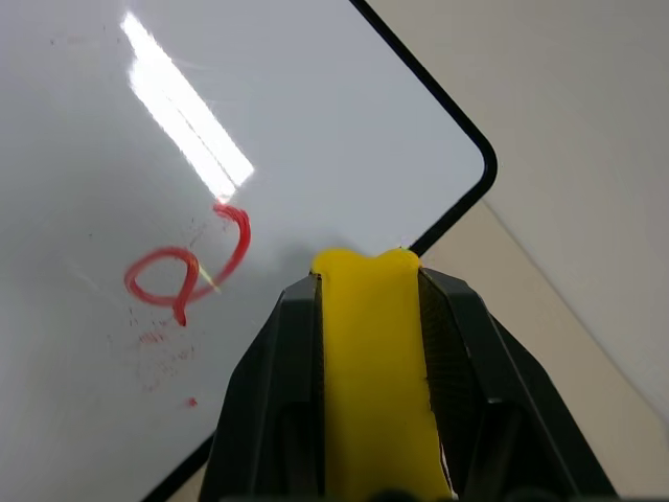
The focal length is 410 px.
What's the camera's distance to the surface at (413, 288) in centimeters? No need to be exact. 10
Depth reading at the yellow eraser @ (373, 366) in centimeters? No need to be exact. 9
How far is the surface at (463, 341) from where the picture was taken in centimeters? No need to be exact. 7
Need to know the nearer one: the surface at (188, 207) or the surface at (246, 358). surface at (246, 358)
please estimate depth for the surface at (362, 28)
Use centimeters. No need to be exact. 15
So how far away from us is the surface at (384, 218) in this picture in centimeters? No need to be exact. 14
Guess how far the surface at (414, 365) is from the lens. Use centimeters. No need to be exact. 9
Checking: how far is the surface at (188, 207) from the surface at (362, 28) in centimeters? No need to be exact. 9
